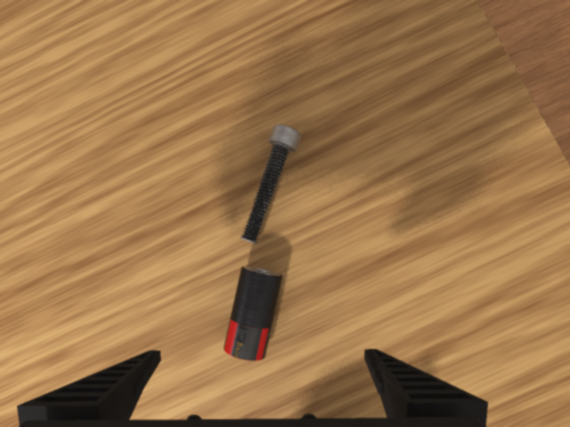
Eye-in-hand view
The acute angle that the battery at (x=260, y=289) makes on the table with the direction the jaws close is 77°.
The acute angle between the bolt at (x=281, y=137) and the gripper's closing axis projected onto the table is 70°.
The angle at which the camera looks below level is 85°.
